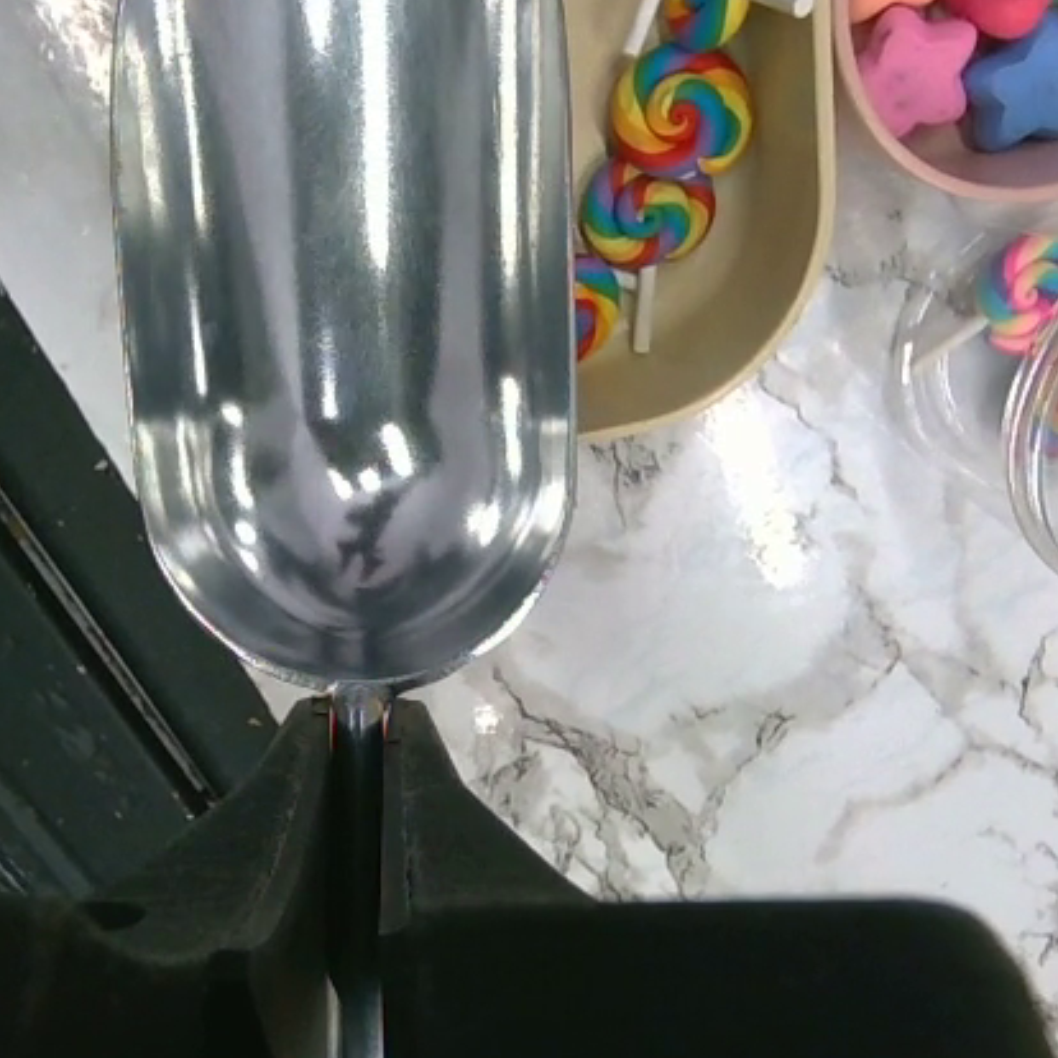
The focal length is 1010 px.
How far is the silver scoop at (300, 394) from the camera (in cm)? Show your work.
True span ~ 5.6 cm
Endpoints: (131, 396), (573, 391)
Apparent span = sqrt((573 - 131)**2 + (396 - 391)**2) = 442 px
Depth = focal length * true span / apparent span = 1010 * 5.6 / 442 = 12.8 cm
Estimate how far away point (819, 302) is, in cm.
22.2
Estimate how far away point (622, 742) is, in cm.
28.0
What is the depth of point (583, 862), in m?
0.302
